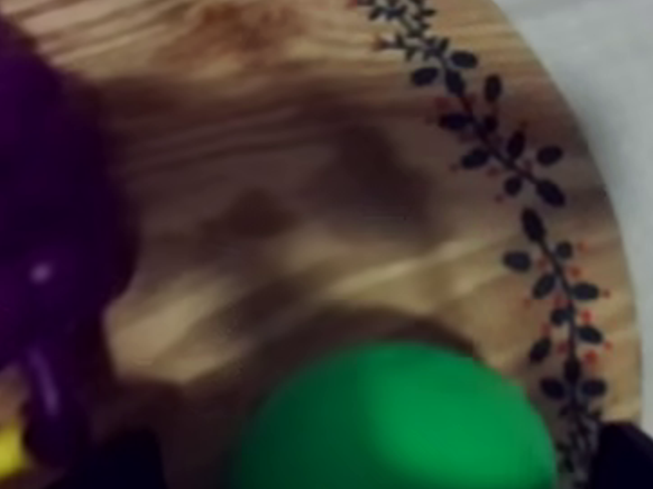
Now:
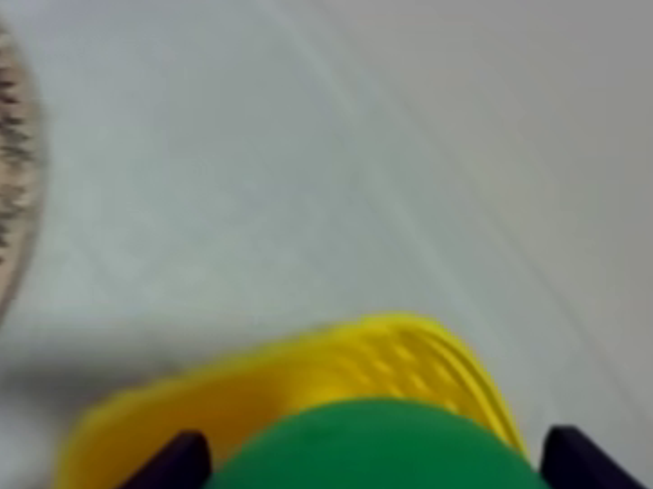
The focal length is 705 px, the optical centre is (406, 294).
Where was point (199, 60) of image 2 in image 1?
out of view
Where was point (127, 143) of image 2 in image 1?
out of view
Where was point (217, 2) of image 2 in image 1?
out of view
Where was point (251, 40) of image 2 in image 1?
out of view
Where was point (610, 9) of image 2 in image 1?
out of view
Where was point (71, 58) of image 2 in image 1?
out of view
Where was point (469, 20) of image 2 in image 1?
out of view
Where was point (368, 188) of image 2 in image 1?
out of view
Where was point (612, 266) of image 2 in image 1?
out of view
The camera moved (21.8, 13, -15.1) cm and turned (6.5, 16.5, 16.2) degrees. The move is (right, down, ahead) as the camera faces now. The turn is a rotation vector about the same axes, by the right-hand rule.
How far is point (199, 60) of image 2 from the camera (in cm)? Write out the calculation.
Match in image 1: out of view, so can't triangulate
Depth: about 40.6 cm
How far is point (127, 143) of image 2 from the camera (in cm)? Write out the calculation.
Match in image 1: out of view, so can't triangulate
Depth: about 37.2 cm
